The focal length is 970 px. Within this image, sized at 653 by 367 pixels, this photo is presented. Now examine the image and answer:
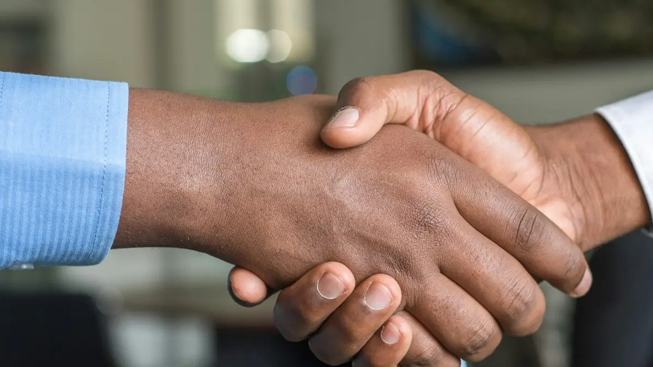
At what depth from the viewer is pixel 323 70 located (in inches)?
195

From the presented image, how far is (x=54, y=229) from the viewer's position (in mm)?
980

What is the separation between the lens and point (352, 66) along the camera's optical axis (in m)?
4.72

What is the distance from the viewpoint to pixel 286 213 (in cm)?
111

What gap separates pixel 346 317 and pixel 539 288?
264 millimetres

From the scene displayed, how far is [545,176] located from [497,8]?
9.34ft

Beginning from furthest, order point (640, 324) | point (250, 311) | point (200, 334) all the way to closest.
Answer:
1. point (200, 334)
2. point (250, 311)
3. point (640, 324)

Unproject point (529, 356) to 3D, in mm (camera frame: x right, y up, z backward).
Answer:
(451, -384, -2139)

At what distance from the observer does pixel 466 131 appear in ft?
4.14

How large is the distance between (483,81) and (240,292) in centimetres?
309

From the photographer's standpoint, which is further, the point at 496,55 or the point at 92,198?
the point at 496,55

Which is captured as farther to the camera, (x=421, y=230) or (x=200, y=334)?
(x=200, y=334)

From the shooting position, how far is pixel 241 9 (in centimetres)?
553

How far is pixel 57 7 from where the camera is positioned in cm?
630

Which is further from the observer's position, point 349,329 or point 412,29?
point 412,29

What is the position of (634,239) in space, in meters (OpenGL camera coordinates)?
(0.61, -0.11, -1.89)

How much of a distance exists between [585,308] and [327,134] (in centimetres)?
104

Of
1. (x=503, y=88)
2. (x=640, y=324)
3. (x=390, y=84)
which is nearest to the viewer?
(x=390, y=84)

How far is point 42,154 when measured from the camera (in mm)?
961

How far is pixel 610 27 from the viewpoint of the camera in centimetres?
355

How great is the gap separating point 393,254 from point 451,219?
0.08 m

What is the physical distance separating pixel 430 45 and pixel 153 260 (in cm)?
290

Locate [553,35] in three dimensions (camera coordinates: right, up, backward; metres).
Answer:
(0.88, 0.58, -3.77)
